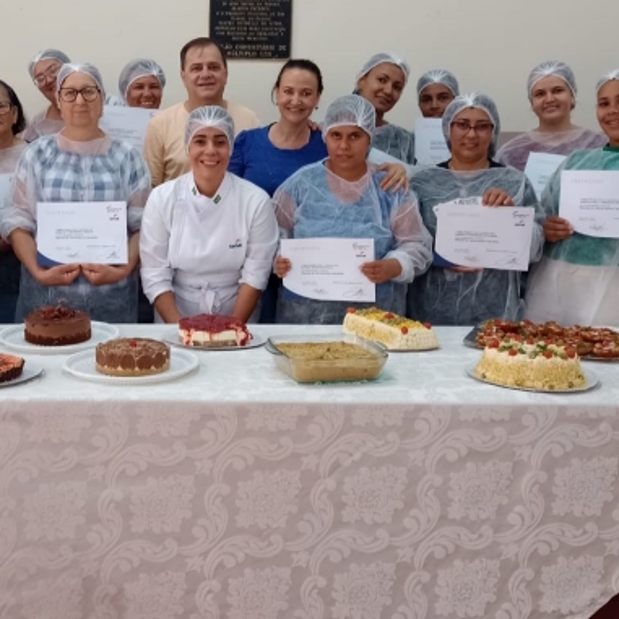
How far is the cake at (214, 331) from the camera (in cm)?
287.3
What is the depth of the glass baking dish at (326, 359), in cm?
246.5
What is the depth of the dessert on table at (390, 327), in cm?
287.5
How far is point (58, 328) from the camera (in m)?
2.877
